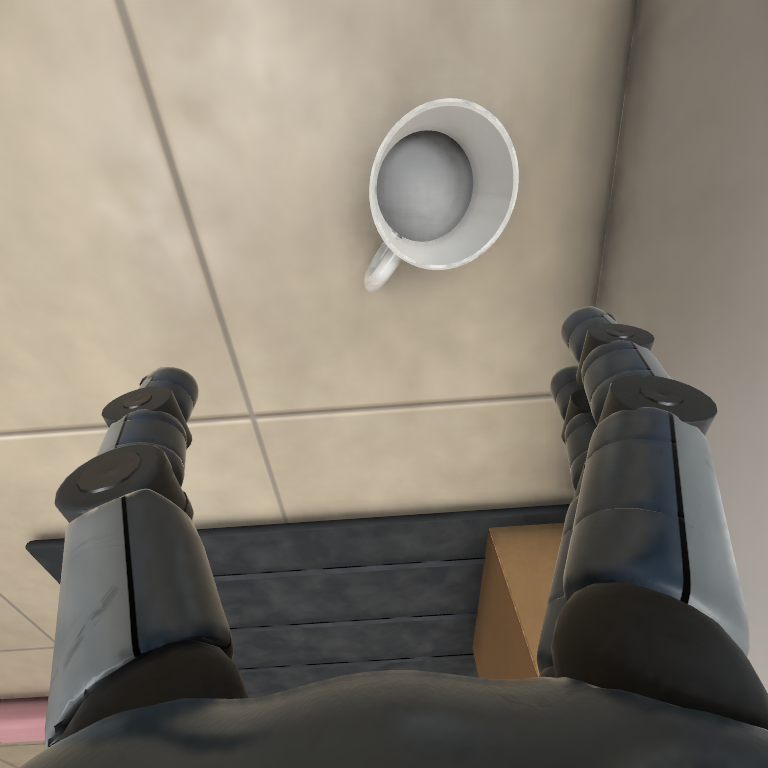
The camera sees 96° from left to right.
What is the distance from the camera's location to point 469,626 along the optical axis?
1.972 ft

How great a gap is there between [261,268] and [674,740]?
0.333 meters

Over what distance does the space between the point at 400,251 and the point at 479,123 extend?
0.080m

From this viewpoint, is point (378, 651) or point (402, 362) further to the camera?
point (378, 651)

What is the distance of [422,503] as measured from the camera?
18.30 inches

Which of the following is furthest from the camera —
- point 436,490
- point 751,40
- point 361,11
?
point 436,490

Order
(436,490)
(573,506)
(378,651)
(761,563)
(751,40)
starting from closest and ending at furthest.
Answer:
(573,506) < (751,40) < (761,563) < (436,490) < (378,651)

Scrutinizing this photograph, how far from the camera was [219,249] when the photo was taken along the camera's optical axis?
29.6cm

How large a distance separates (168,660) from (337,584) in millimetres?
551

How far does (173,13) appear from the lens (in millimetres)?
223

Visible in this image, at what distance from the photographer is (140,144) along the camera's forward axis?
0.843 feet

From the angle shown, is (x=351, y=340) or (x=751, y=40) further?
(x=351, y=340)

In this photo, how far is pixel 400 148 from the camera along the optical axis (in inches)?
10.15

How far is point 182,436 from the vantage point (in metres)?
0.100

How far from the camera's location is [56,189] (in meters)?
0.270

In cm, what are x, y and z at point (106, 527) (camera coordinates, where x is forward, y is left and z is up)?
(6.2, 5.0, -2.6)

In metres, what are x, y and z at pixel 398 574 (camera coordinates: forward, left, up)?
(0.516, -0.022, -0.284)

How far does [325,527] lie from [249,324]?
283 mm

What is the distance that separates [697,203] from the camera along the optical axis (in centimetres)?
20.5

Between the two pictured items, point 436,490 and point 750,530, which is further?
point 436,490

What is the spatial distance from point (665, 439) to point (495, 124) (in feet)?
0.636

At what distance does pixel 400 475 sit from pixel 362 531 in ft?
0.325

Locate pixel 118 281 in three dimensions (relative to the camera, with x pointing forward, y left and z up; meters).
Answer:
(0.307, 0.236, 0.091)
